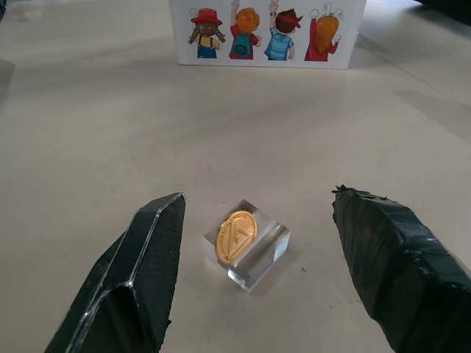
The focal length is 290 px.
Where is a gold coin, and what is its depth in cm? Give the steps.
Position in the image: (238, 231)
Opposite edges: (217, 254), (252, 215)
Size in pixels = sqrt((252 - 217)^2 + (254 - 215)^2) = 52 px
Physical size ≈ 2.1 cm
Distance from the camera = focal length * physical size / size in pixels = 290 * 2.1 / 52 = 11.7 cm
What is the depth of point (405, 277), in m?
0.063
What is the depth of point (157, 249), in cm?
7.2
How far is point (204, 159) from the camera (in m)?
0.181
